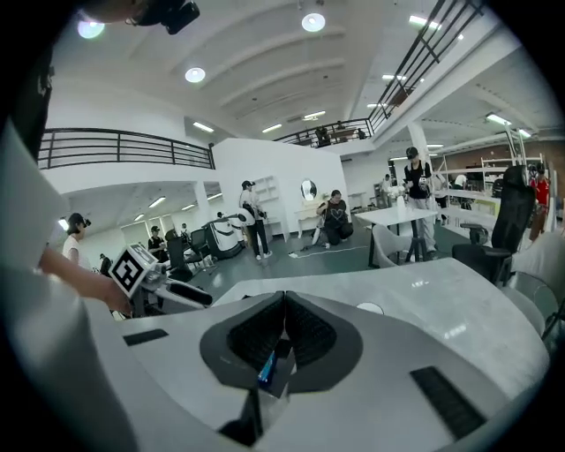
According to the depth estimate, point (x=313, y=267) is 2.1 m from the camera.
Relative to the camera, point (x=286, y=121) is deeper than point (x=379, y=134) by 3.2 m.
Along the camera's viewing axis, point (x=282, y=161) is 3.7 m out.
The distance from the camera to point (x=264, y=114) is 5.9 m.
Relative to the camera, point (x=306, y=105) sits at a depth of 5.5 m.
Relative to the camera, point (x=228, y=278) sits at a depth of 2.4 m.
